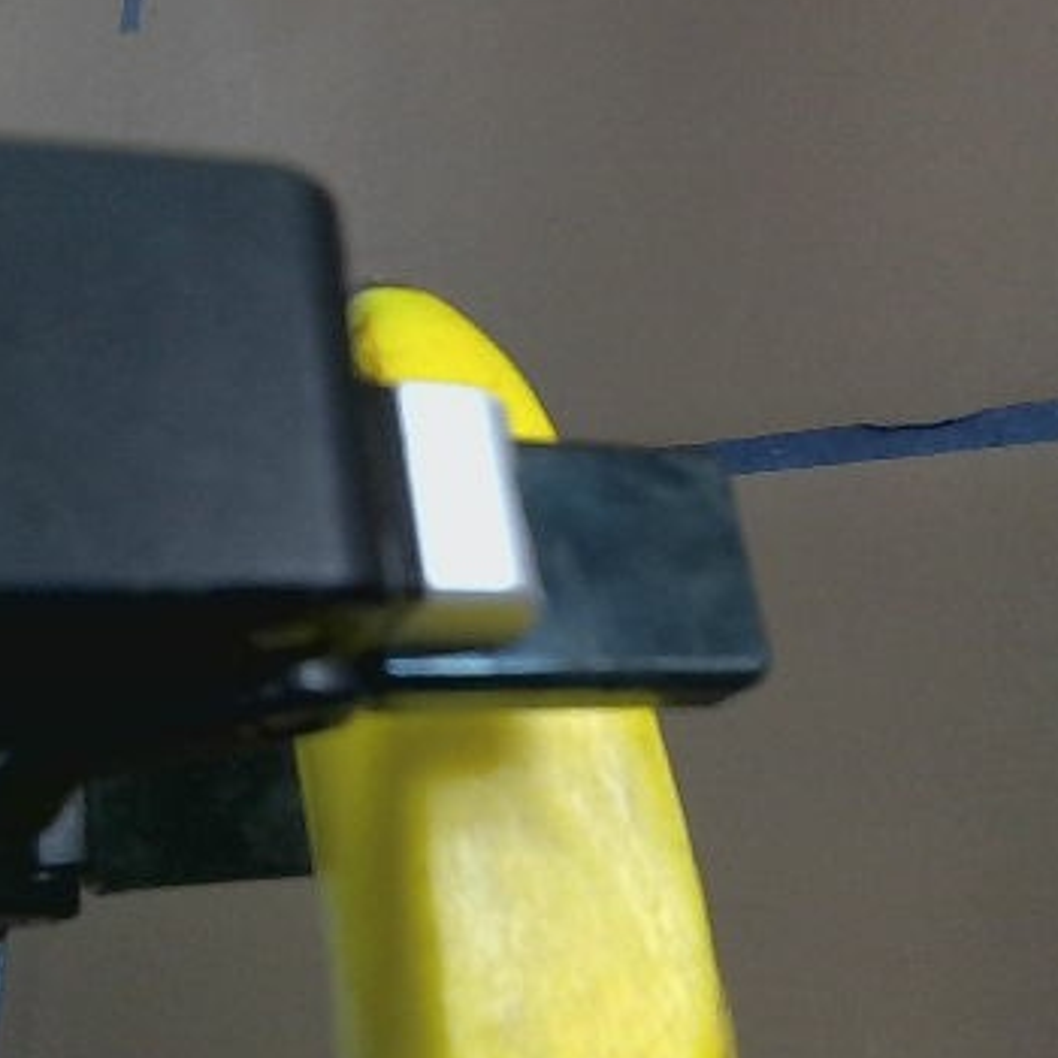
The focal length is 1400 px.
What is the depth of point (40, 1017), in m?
0.452
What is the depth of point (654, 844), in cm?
12.9
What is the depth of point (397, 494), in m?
0.094
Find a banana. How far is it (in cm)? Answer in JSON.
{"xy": [542, 1002], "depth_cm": 11.8}
